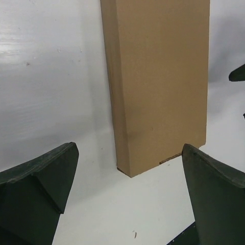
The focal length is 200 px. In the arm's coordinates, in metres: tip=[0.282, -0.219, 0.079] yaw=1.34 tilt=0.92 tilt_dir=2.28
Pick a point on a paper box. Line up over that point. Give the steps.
Paper box: pixel (158, 87)
Where the gripper would land: (88, 129)
Gap right in the image: about 0.067 m
Gap up in the image: about 0.043 m
Image right, in the arm's axes = (cos(yaw), sin(yaw)) = (cos(1.34), sin(1.34)) = (0.229, 0.973)
Image up, in the arm's axes = (-sin(yaw), cos(yaw)) = (-0.973, 0.229)
Move = gap right * image right + gap up * image up = 0.067 * (0.229, 0.973) + 0.043 * (-0.973, 0.229) = (-0.026, 0.075) m
Goal = tip + move = (0.282, -0.219) + (-0.026, 0.075) = (0.256, -0.144) m
Length of the move = sqrt((-0.026)^2 + 0.075^2) = 0.079 m
Lined up before moving (within 0.02 m)? 0.079 >= 0.02, so no
